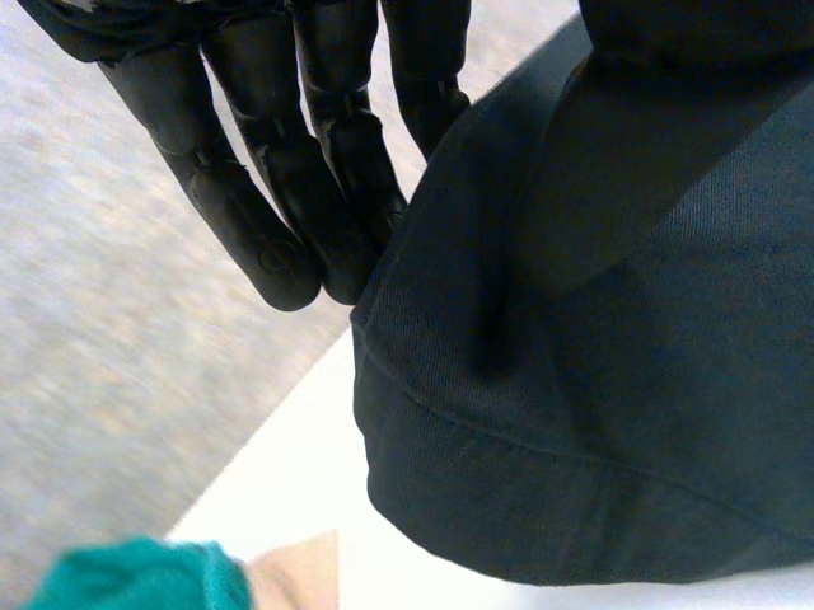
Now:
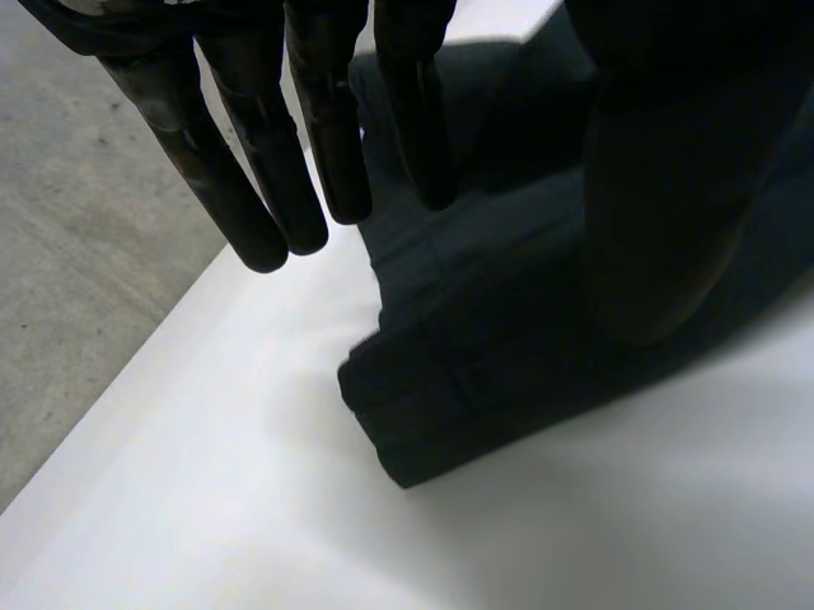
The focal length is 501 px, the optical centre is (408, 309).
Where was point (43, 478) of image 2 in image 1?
[294, 410]
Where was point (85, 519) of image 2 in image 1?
[346, 448]
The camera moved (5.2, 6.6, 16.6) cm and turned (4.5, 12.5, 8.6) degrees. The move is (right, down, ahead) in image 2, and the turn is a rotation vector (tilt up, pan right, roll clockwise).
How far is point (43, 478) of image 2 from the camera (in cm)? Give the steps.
Same point in image 1: (294, 410)
Lens distortion: small
With the camera's turn undone = (294, 410) rotated by (-4.5, -12.5, -8.6) degrees = (189, 487)
Shift in x = 189 - 43 = 146 px
Pixels from centre = 189 - 408 = -219 px
Depth = (focal length * move right - pixels from centre * move ahead) / shift = (501 * 5.2 - (-219) * 16.6) / 146 = (2605.2 - (-3635.4)) / 146 = 6240.6 / 146 = 42.7 cm
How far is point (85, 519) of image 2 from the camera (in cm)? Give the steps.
Same point in image 1: (346, 448)
Lens distortion: small
With the camera's turn undone = (346, 448) rotated by (-4.5, -12.5, -8.6) degrees = (254, 516)
Shift in x = 254 - 85 = 169 px
Pixels from centre = 254 - 408 = -154 px
Depth = (focal length * move right - pixels from centre * move ahead) / shift = (501 * 5.2 - (-154) * 16.6) / 169 = (2605.2 - (-2556.4)) / 169 = 5161.6 / 169 = 30.5 cm
